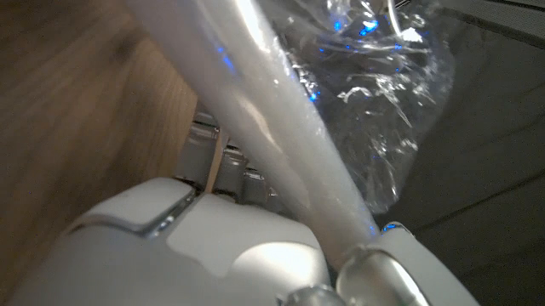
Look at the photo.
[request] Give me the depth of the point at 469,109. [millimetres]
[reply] 500
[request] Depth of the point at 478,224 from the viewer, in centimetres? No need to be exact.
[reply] 37
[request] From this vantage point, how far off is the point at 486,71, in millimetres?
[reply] 536
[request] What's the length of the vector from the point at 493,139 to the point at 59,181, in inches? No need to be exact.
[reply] 28
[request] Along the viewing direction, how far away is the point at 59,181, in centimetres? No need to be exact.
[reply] 11
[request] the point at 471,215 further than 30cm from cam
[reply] Yes
